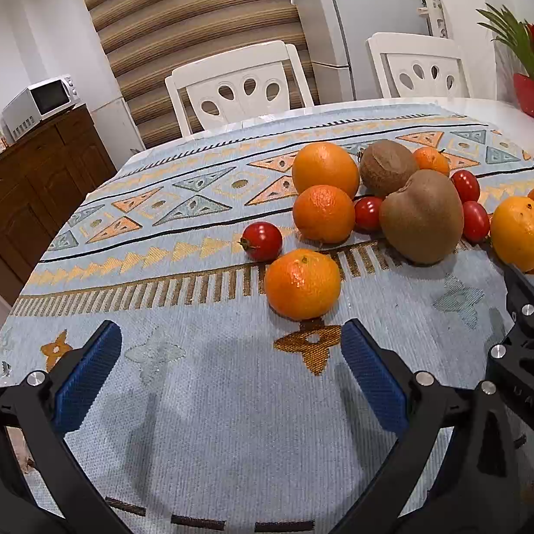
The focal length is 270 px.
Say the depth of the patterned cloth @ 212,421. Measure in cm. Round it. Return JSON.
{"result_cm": 12}
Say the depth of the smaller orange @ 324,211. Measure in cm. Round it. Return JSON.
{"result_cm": 17}
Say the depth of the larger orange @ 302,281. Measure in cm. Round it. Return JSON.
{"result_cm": 14}
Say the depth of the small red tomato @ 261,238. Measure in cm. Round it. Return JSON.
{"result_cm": 18}
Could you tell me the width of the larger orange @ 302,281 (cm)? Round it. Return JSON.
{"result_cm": 4}
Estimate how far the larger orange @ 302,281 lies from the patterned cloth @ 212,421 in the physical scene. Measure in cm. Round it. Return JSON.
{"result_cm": 9}
